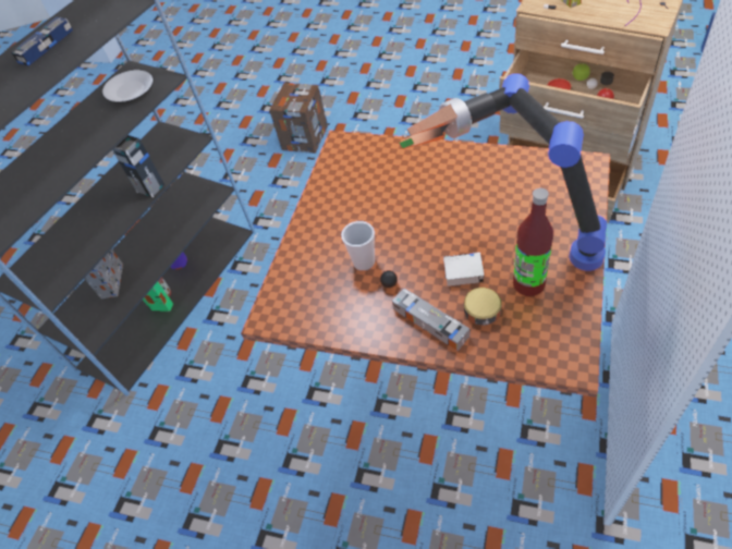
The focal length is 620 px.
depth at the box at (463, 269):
1.47 metres.
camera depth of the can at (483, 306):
1.39 metres.
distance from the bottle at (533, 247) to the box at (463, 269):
0.22 metres.
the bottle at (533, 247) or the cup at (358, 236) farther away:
The cup.
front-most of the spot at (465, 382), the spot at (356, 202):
The spot at (356, 202).
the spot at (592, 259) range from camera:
1.43 metres.
